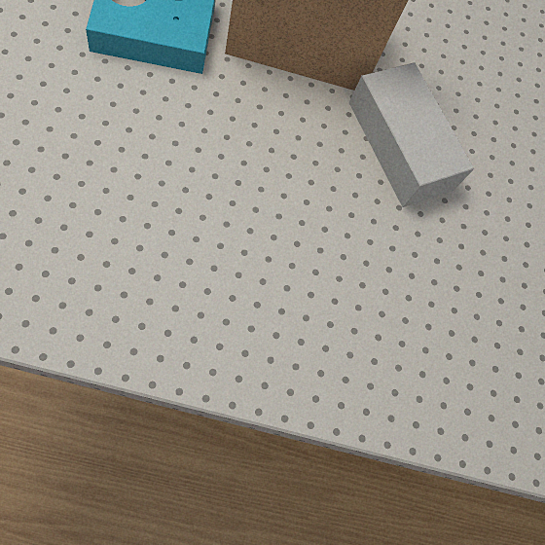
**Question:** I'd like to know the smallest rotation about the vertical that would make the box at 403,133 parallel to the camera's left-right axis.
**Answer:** 67°.

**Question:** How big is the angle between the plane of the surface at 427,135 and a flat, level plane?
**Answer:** 0°.

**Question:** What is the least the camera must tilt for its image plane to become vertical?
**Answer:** 67°.

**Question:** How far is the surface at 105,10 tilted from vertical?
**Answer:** 90°.

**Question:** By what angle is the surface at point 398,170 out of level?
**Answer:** 90°.

